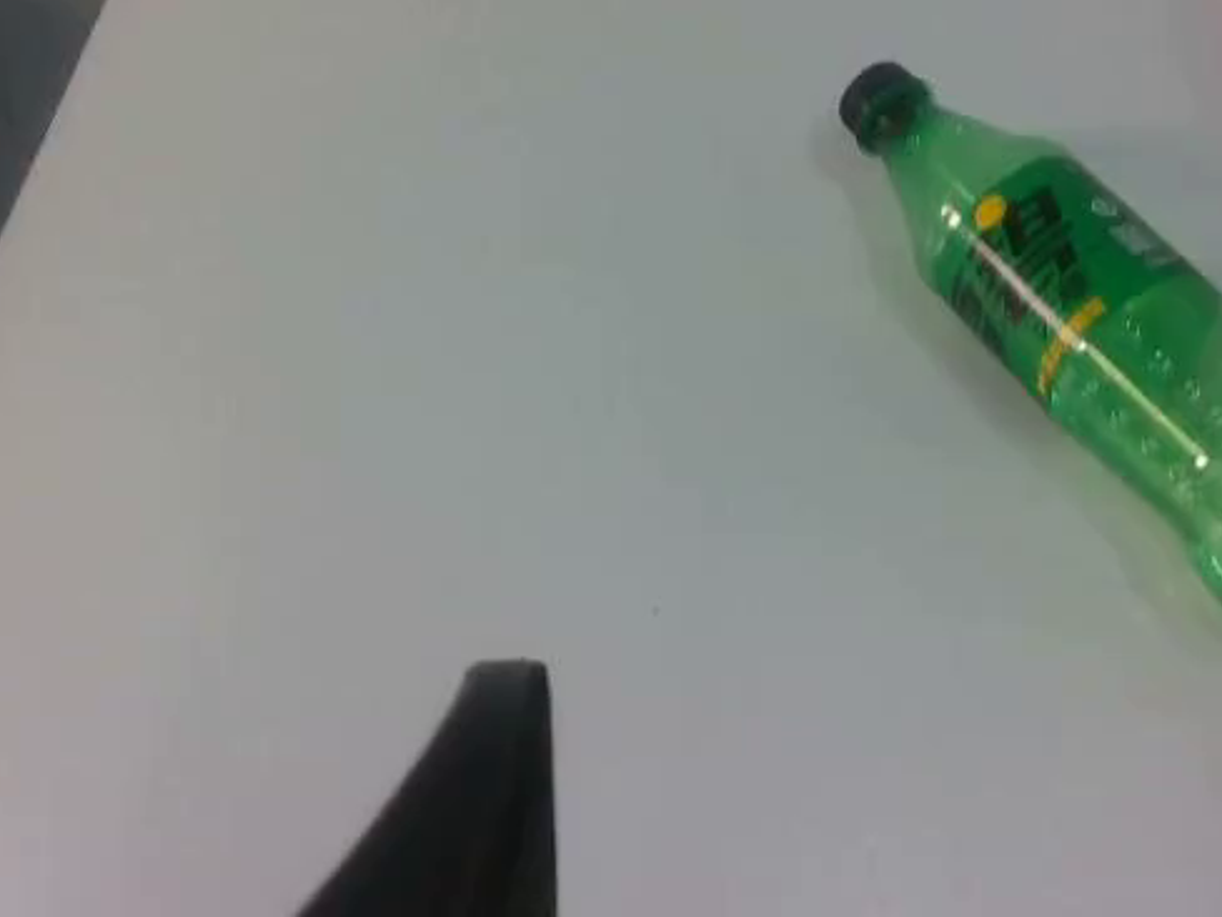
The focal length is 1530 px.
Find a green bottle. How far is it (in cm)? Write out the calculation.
Location: (1090, 309)
Endpoints: (1048, 413), (1199, 274)
Apparent size = √((1199 - 1048)² + (413 - 274)²) = 205 px
True size ≈ 5.9 cm
Distance = focal length × true size / apparent size = 1530 × 5.9 / 205 = 44.0 cm
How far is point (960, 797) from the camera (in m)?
0.413
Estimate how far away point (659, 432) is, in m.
0.502
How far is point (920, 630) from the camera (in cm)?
44.7
